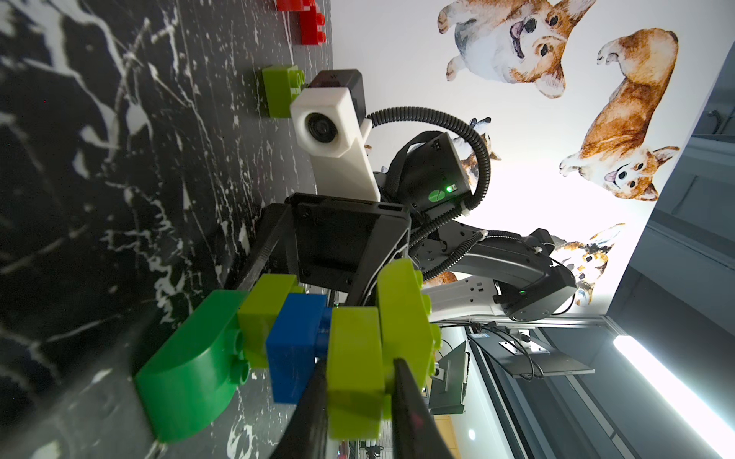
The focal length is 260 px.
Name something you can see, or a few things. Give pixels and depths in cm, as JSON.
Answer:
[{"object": "dark green brick", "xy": [187, 365], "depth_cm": 8.9}]

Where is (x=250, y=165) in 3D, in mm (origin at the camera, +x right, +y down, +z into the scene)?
(-71, -36, 168)

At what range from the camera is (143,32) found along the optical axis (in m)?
0.09

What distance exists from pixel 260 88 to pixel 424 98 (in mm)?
572

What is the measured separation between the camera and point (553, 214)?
2.541 feet

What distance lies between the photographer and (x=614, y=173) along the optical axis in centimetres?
71.8

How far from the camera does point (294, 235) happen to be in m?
0.20

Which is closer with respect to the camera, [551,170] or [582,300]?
[551,170]

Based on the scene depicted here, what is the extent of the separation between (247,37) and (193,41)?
0.06m

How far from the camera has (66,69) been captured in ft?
0.21

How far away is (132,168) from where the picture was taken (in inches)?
3.25

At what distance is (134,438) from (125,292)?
46 millimetres

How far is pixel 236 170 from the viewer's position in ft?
0.49

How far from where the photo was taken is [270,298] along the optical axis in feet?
0.40

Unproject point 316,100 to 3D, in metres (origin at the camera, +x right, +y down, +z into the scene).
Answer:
(-0.022, -0.061, 0.135)

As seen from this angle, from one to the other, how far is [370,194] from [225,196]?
9.9cm

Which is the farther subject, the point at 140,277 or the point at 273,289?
the point at 273,289

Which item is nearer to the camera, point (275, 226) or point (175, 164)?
point (175, 164)
